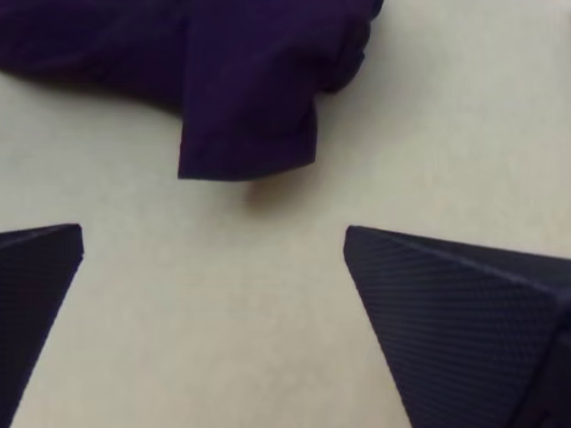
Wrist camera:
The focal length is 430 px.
Prompt: What depth does the camera see point x=25, y=72 at?
Response: roughly 30 cm

Prompt: Can you tell how far the t-shirt at x=116, y=6 is from the camera?
Response: roughly 29 cm

Prompt: Between point x=255, y=330 and point x=149, y=398, what's the distance?
Response: roughly 7 cm

Prompt: How much distance separates the camera from point x=37, y=87?
Response: roughly 30 cm

Prompt: How far does point x=328, y=350 lie from the point of view of this shot?
Response: roughly 24 cm

Prompt: I need to know which of point x=174, y=230 and point x=149, y=398 is farther from the camera.
Response: point x=174, y=230

Prompt: does the camera sit more than 50 cm from point x=220, y=120
Return a boolean.
Response: false

